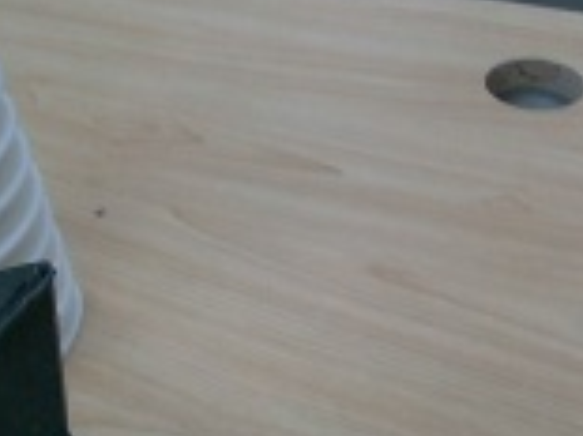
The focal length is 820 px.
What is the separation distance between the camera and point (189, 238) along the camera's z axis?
33.6 centimetres

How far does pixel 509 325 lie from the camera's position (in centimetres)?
28.7

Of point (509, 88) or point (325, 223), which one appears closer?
point (325, 223)

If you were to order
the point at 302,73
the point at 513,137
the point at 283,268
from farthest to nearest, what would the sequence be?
the point at 302,73, the point at 513,137, the point at 283,268

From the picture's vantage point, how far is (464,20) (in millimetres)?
467

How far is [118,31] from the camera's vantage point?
0.484 m

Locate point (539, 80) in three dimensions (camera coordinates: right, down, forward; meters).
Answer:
(0.126, -0.070, 0.413)

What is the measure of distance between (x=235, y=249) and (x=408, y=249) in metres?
0.069

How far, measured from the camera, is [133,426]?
10.50 inches

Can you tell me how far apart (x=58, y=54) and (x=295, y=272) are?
230 mm

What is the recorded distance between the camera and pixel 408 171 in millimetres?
361

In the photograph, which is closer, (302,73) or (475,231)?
(475,231)

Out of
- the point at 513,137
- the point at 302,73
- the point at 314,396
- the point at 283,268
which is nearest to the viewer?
the point at 314,396

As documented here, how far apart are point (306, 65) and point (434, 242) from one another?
0.155 metres

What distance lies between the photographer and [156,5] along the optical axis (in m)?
0.507

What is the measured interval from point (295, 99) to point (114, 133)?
90mm

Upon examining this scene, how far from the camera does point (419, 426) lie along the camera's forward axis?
25.8cm

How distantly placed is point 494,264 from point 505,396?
0.063 meters

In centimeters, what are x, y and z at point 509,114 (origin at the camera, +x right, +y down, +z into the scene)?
(10.5, -4.9, 39.0)

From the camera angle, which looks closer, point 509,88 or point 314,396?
point 314,396

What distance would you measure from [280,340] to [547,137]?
6.64 inches

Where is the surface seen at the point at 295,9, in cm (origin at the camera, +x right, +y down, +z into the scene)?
(0.3, -12.4, 49.2)

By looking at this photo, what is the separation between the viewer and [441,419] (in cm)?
25.9
